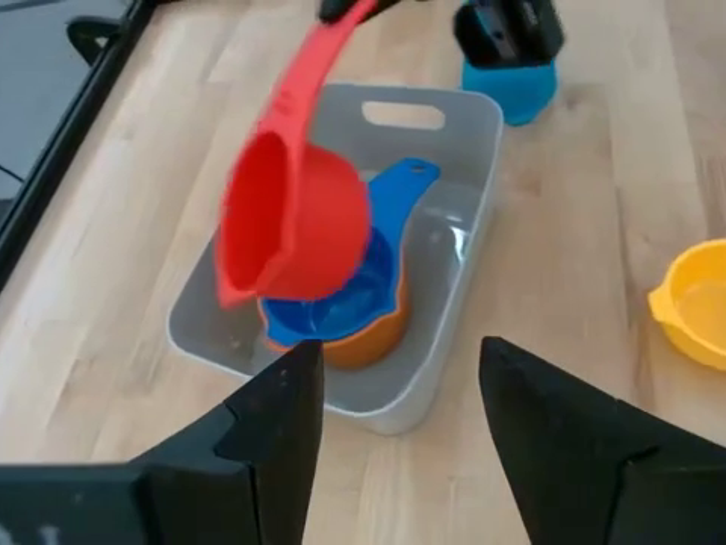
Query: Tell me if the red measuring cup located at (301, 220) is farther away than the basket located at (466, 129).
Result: nope
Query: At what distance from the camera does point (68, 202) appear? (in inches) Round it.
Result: about 18 in
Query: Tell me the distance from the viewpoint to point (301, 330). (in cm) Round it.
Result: about 26 cm
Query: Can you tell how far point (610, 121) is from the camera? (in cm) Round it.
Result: about 34 cm
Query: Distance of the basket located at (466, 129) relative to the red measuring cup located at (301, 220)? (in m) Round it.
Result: about 0.15 m
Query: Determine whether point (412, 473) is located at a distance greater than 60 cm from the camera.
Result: nope
